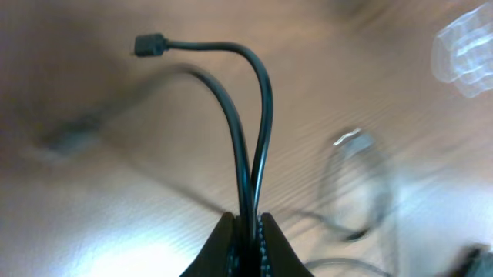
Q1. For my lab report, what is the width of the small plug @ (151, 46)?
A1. 2.4 cm wide.

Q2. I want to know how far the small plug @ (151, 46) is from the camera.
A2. About 20.1 cm.

